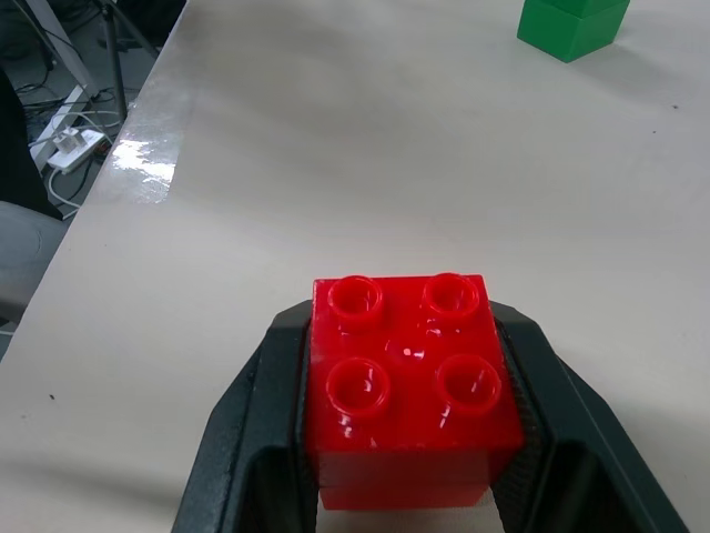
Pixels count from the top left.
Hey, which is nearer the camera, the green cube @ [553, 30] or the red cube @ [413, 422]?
the red cube
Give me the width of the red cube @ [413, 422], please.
0.031 meters
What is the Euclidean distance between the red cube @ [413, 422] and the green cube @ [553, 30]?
0.198 meters
